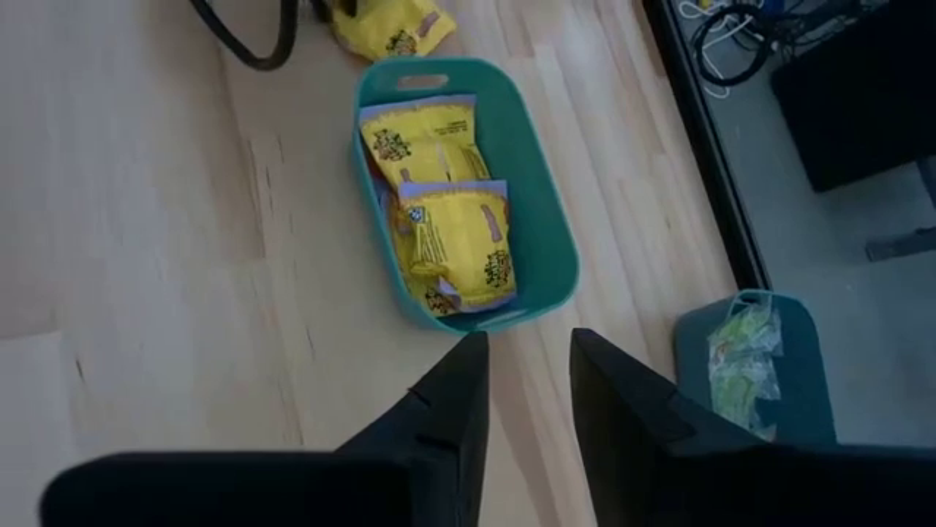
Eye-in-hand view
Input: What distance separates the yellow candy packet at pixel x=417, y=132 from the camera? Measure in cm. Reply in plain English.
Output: I'd estimate 29.3 cm.
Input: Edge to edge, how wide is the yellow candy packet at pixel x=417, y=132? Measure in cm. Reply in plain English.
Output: Looks like 5.3 cm.
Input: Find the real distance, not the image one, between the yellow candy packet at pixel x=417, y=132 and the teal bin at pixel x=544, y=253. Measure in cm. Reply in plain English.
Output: 10.8 cm
